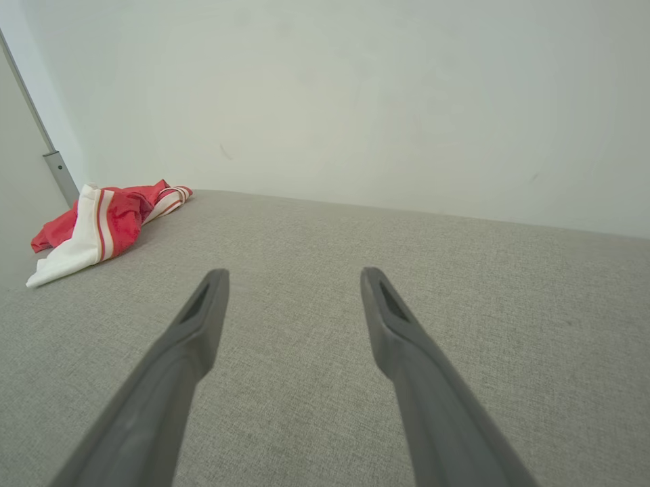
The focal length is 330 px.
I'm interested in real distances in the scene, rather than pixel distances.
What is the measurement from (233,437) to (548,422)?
0.158 m

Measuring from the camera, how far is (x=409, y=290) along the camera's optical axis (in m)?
0.256

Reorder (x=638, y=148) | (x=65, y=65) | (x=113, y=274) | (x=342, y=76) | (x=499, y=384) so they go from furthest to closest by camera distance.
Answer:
(x=65, y=65) → (x=342, y=76) → (x=638, y=148) → (x=113, y=274) → (x=499, y=384)

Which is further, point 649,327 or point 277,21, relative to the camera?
point 277,21

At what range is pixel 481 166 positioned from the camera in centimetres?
48.7

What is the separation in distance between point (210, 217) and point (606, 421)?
403mm

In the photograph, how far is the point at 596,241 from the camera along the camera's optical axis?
31.4cm

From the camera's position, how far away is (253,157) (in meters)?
0.661

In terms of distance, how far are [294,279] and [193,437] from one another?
137mm

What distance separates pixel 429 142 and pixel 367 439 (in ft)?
1.438

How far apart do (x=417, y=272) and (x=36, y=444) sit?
28.0 cm

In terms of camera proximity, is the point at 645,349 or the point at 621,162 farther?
the point at 621,162

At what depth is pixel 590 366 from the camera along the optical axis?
18.8 cm

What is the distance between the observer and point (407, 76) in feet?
1.552

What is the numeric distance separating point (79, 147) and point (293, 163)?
2.454 ft

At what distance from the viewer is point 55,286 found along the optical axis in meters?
0.323

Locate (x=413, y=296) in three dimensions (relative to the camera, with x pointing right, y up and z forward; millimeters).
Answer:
(66, -39, 250)

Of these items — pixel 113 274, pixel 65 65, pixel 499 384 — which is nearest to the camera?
pixel 499 384

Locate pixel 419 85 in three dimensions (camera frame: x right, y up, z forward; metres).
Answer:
(0.133, 0.222, 0.472)

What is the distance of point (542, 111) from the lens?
424mm

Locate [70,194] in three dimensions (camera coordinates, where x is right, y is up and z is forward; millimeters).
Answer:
(-747, 145, 933)

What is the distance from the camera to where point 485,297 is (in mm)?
244

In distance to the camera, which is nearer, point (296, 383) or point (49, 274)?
point (296, 383)
